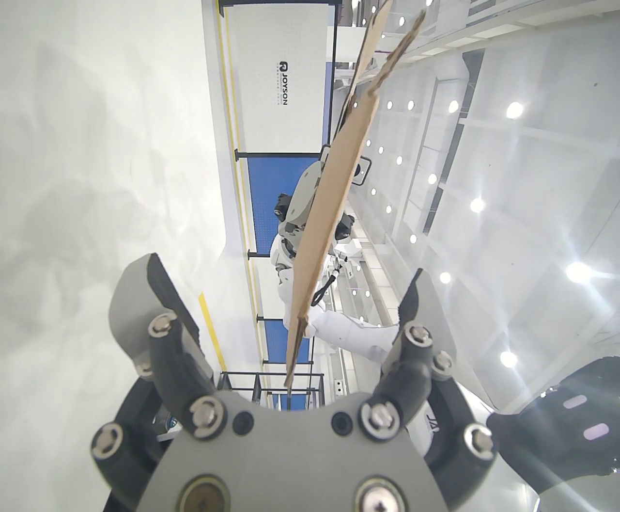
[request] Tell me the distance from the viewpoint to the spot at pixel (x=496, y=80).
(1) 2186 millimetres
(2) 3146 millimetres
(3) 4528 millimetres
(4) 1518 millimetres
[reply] (2)
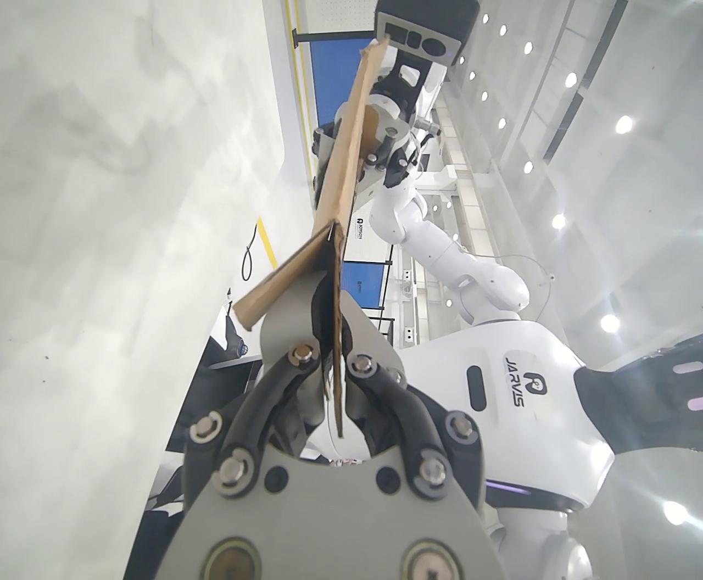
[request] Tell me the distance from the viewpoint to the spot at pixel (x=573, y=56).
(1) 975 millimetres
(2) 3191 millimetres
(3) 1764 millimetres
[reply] (2)
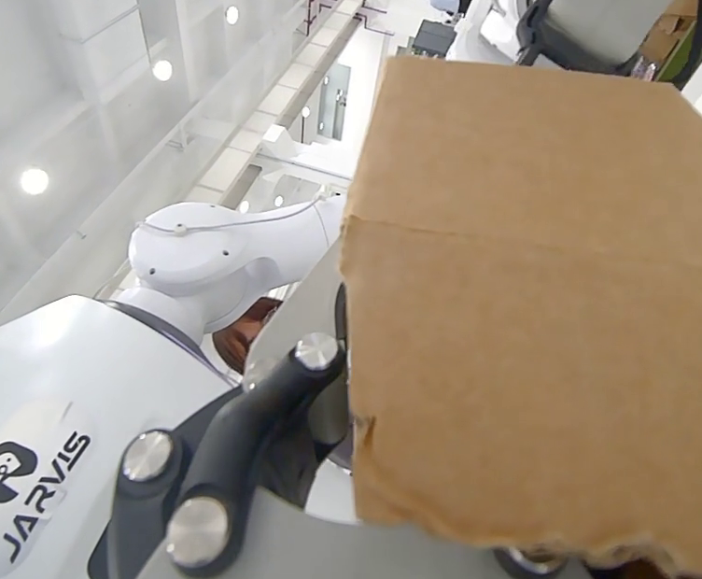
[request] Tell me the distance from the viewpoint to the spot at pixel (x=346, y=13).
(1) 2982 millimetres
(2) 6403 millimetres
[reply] (2)
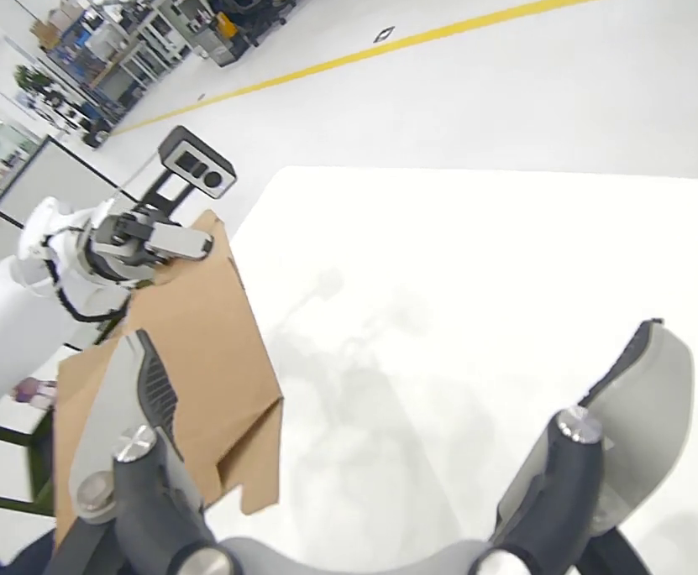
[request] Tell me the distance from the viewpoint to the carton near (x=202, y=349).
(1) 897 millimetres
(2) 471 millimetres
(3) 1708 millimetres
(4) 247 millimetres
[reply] (4)
